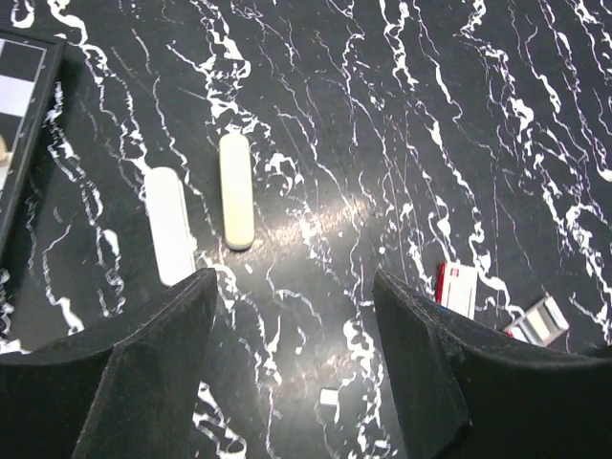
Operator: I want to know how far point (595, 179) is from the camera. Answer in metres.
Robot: approx. 0.466 metres
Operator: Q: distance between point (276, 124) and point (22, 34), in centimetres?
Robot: approx. 25.5 centimetres
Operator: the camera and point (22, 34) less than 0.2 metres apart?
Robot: no
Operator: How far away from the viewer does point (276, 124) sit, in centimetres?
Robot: approx. 40.5 centimetres
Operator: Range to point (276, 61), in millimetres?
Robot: approx. 416 millimetres
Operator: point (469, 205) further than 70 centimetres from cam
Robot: no
